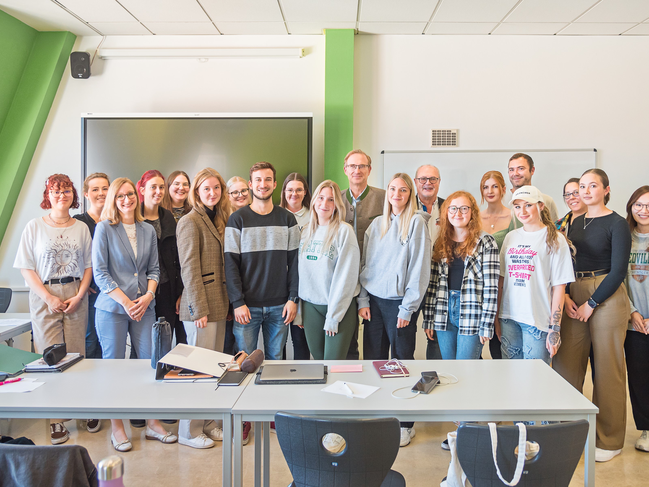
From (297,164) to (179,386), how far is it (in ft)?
8.94

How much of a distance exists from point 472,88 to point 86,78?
374 cm

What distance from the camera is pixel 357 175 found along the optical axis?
9.49ft

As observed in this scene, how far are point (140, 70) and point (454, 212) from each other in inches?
137

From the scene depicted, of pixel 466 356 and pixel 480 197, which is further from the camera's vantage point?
pixel 480 197

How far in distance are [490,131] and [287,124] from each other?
1.97 m

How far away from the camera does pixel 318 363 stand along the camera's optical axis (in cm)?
200

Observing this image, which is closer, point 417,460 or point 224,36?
point 417,460

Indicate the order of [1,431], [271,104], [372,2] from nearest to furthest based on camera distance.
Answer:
1. [1,431]
2. [372,2]
3. [271,104]

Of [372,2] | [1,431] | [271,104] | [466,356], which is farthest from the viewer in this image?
[271,104]

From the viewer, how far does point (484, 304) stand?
237cm

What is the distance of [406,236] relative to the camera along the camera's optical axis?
8.18 ft

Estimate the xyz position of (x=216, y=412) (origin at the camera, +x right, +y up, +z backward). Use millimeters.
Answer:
(-375, -589, -1534)

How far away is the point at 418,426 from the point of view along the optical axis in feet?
9.68

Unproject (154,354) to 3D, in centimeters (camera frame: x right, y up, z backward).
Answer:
(-74, -48, -193)

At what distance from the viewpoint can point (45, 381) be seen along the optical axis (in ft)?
5.91

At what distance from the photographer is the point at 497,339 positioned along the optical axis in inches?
106

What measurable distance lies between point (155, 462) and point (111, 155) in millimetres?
2846

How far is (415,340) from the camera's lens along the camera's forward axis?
3.16 meters

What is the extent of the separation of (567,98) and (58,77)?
4937 millimetres

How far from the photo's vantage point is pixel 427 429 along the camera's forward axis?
9.51 ft

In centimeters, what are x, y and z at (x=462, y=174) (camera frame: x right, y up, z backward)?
(135, 67, -425)
